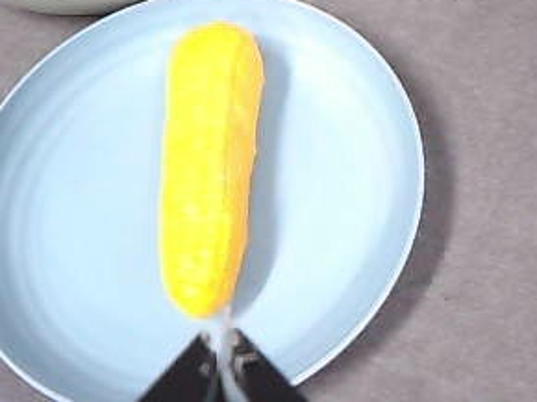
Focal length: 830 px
Operator: Along its longest axis, how long is the corn?
(A) 13.0 cm
(B) 6.6 cm
Robot: (A) 13.0 cm
Operator: Looking at the picture, what's the actual width of the corn?
(A) 3.6 cm
(B) 5.6 cm
(C) 13.0 cm
(D) 8.5 cm
Robot: (A) 3.6 cm
Operator: How far apart, point to point, are the light-blue plate seen at column 56, row 213 and the corn seen at column 213, row 75?
(A) 9.8 cm
(B) 4.8 cm
(C) 2.3 cm
Robot: (A) 9.8 cm
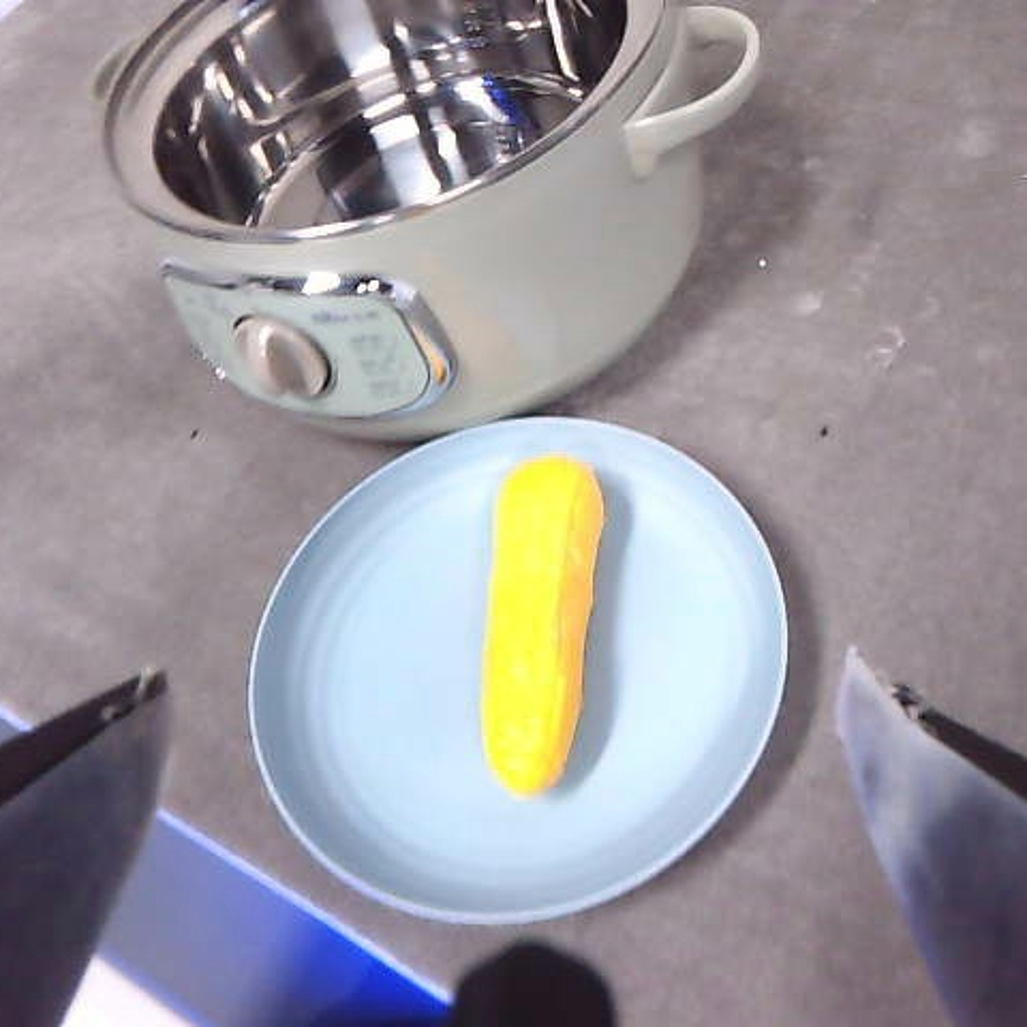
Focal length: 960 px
Operator: Looking at the picture, what's the actual width of the light-blue plate?
(A) 31.8 cm
(B) 12.8 cm
(C) 20.2 cm
(D) 50.0 cm
Robot: (C) 20.2 cm
Operator: How far apart, point to point, are the light-blue plate seen at column 381, row 782 and the corn seen at column 548, row 514?
(A) 11.8 cm
(B) 18.0 cm
Robot: (A) 11.8 cm
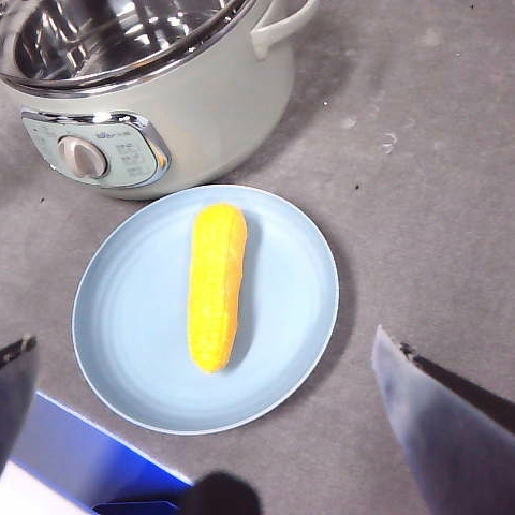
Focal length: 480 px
Operator: How far apart, point to point, are the light-blue plate seen at column 136, row 365 and the lid seen at column 42, row 43?
(A) 135.9 cm
(B) 30.8 cm
(C) 50.5 cm
(D) 82.8 cm
Robot: (B) 30.8 cm
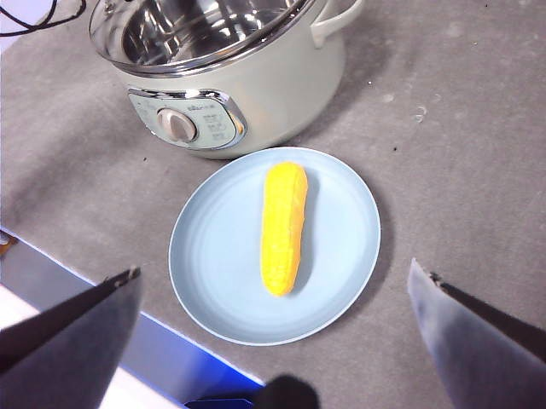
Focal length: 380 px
Operator: How far apart, point to point, are the lid seen at column 147, row 36 and the light-blue plate seen at column 217, row 233?
(A) 25.1 cm
(B) 12.6 cm
Robot: (A) 25.1 cm
